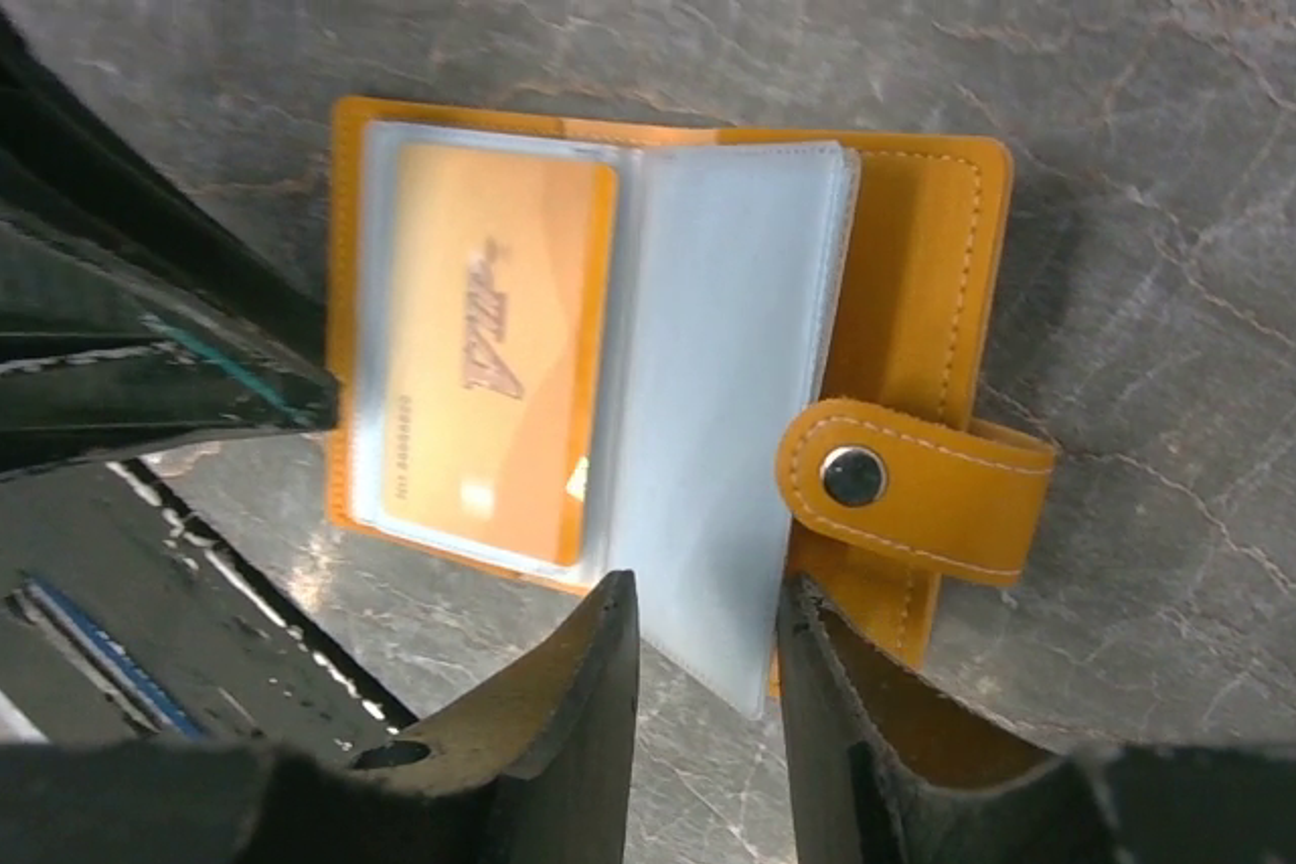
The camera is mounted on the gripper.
1. Next: overall length of the orange credit card at (503, 213). Tell me briefly.
Lengthwise, the orange credit card at (503, 213) comes in at around 84 mm.
2. Give the depth of the orange credit card at (503, 213) relative to the camera. Tell me briefly.
In this image, the depth of the orange credit card at (503, 213) is roughly 181 mm.
3. I want to know how far the card holder at (723, 257) is from the camera. Tell me briefly.
The estimated depth of the card holder at (723, 257) from the camera is 153 mm.
